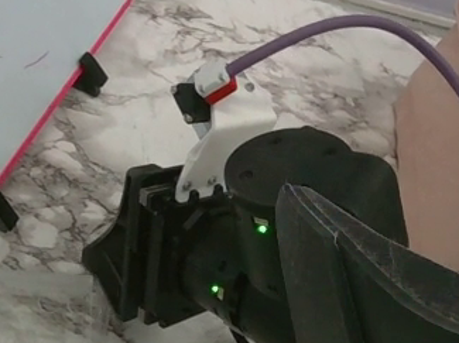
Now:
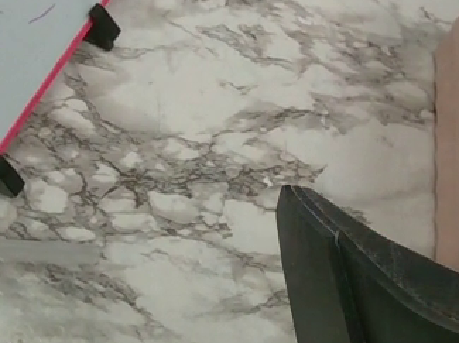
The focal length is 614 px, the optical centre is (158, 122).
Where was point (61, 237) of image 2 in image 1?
[52, 271]
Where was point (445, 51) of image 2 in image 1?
[404, 102]
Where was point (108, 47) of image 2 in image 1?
[95, 93]
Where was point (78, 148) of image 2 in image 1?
[67, 187]
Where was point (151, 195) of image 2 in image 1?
hidden
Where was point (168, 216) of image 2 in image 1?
hidden
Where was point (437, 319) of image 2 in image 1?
on the gripper
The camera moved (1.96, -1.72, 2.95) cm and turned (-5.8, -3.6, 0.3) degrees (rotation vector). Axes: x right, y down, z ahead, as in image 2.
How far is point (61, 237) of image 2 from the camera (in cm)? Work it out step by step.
Match in image 1: (52, 271)
Lens distortion: small
Without the rotation = (52, 271) rotated by (5.8, 3.6, -0.3) degrees = (94, 206)
Shift in x = 94 - 61 = 33 px
Pixels from centre = 94 - 158 = -64 px
Depth = (focal length × move right - pixels from centre × move ahead) / shift = (614 × 1.96 - (-64) × 2.95) / 33 = (1203.44 - (-188.8)) / 33 = 1392.24 / 33 = 42.2 cm
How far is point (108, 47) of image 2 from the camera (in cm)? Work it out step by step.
Match in image 1: (95, 93)
Lens distortion: small
Without the rotation = (95, 93) rotated by (5.8, 3.6, -0.3) degrees = (133, 31)
Shift in x = 133 - 108 = 25 px
Pixels from centre = 133 - 158 = -25 px
Depth = (focal length × move right - pixels from centre × move ahead) / shift = (614 × 1.96 - (-25) × 2.95) / 25 = (1203.44 - (-73.75)) / 25 = 1277.19 / 25 = 51.1 cm
